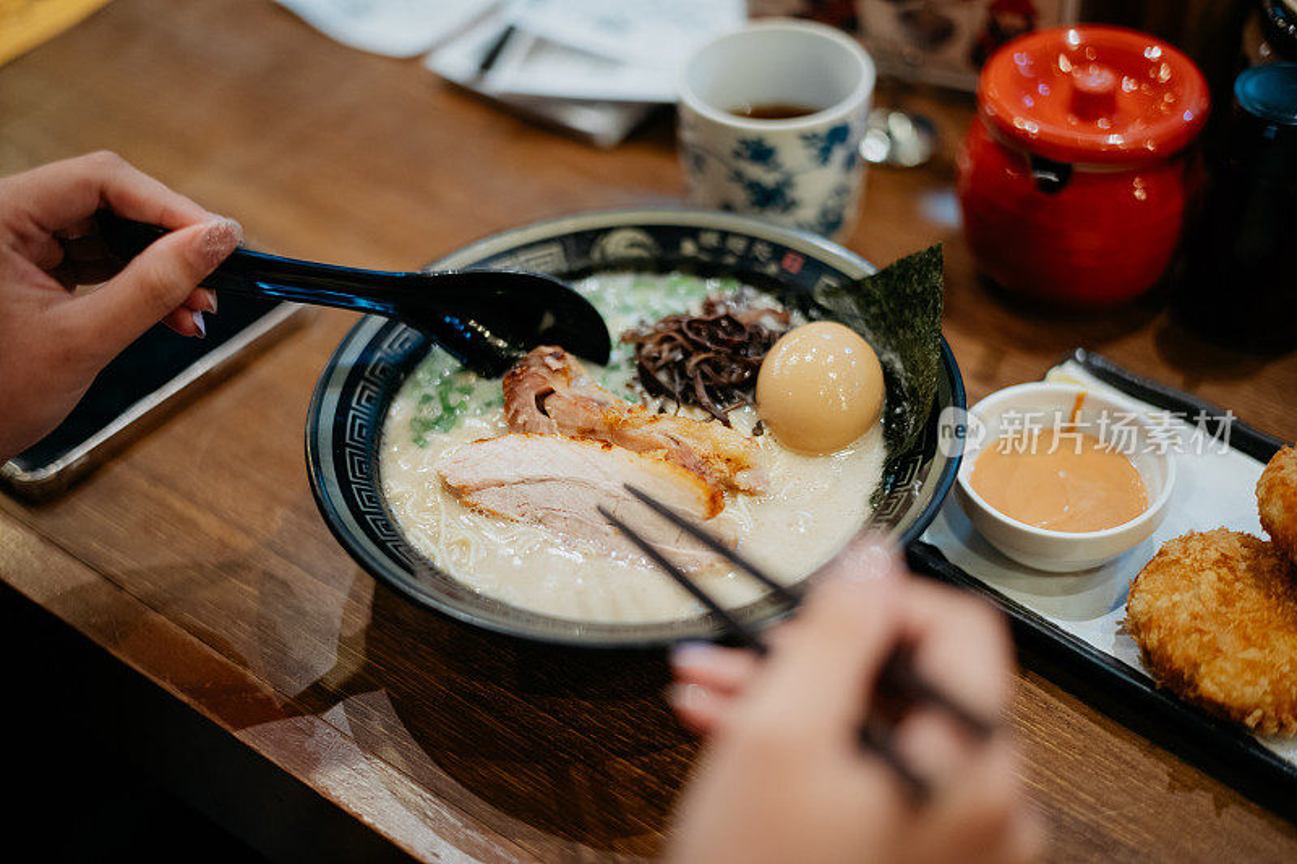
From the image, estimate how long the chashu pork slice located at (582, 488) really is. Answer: 3.7 in
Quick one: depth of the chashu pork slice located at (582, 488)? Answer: 15.8 in
